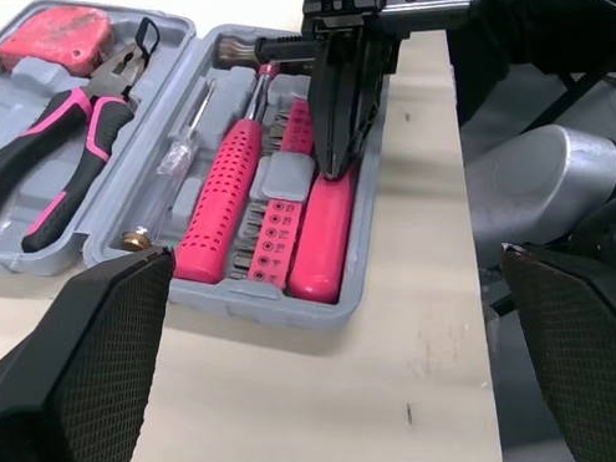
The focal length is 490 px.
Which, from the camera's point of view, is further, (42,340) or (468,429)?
(468,429)

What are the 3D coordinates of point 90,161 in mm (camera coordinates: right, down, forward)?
(-110, -35, 244)

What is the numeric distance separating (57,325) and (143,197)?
0.179 metres

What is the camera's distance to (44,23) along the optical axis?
30.8 cm

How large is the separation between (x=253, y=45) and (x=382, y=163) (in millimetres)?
118

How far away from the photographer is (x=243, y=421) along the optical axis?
19.0cm

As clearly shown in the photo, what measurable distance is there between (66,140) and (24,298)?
0.297ft

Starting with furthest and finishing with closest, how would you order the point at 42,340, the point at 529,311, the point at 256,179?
the point at 256,179 > the point at 529,311 > the point at 42,340

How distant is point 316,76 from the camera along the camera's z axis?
0.235m

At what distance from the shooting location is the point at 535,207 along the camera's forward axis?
0.354m

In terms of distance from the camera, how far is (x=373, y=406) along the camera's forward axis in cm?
19.5

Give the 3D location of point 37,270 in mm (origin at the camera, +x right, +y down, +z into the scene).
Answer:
(-118, 17, 212)

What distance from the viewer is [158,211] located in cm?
23.0

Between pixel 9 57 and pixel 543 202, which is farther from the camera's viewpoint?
pixel 543 202

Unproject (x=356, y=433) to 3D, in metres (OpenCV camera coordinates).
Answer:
(0.019, 0.078, 0.189)

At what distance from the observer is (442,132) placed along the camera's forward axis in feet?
0.961

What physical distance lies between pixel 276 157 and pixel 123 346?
18.0 cm

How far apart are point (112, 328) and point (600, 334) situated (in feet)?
0.230

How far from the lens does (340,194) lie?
22.9 cm

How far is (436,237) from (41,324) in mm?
206

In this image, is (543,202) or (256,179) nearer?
(256,179)

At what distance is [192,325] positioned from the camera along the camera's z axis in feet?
0.700

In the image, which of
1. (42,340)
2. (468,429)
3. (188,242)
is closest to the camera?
(42,340)
